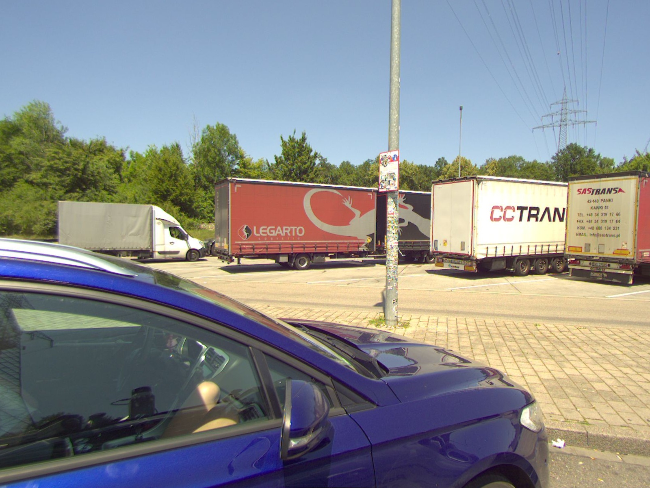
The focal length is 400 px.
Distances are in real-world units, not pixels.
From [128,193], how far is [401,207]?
27.6m

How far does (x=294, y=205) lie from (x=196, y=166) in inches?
1167

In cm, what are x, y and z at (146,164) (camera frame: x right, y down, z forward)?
(-1843, -793, 4223)

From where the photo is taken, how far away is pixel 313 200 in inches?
762

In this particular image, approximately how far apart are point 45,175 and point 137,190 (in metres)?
8.28

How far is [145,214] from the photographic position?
22.5 m

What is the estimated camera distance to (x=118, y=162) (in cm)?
4570

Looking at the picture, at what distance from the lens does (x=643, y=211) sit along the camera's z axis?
14.2m

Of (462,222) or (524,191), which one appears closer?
(462,222)

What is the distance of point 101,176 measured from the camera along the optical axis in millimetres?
40500

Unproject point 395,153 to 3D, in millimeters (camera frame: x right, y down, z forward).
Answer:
(1119, -1389, 6336)

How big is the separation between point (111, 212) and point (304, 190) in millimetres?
10703

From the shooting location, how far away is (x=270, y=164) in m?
45.8

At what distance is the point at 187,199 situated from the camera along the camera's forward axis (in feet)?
126

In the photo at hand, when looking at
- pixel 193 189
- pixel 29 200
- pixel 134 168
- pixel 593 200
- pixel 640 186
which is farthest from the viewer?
pixel 134 168

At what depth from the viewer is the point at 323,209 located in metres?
19.6

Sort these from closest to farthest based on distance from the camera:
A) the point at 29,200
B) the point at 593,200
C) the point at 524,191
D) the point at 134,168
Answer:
the point at 593,200 < the point at 524,191 < the point at 29,200 < the point at 134,168

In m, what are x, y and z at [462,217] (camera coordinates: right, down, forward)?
(5.60, -1.03, 16.02)

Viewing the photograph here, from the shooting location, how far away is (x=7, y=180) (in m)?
41.1

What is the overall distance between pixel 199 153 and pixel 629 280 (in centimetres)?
3722

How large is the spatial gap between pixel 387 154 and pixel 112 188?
39240 millimetres

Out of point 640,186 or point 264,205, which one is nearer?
point 640,186

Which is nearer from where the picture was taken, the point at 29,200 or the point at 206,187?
the point at 29,200
